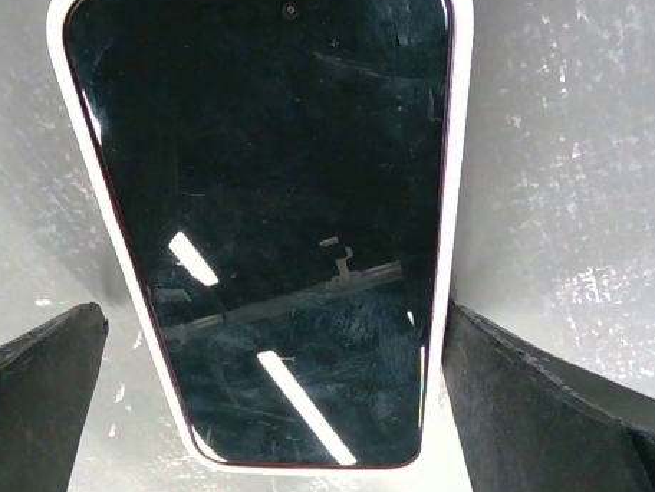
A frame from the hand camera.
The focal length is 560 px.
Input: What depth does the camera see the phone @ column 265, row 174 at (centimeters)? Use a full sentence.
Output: From the lens, the phone @ column 265, row 174 is about 11.4 cm away.
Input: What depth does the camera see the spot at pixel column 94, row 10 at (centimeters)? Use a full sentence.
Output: From the lens, the spot at pixel column 94, row 10 is about 9.5 cm away.
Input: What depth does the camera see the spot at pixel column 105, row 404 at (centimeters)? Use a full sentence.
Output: From the lens, the spot at pixel column 105, row 404 is about 18.0 cm away.
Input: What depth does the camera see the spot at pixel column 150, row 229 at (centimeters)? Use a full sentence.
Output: From the lens, the spot at pixel column 150, row 229 is about 12.3 cm away.
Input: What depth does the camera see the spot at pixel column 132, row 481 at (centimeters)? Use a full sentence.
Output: From the lens, the spot at pixel column 132, row 481 is about 21.0 cm away.
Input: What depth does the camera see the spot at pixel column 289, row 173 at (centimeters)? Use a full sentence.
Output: From the lens, the spot at pixel column 289, row 173 is about 11.4 cm away.
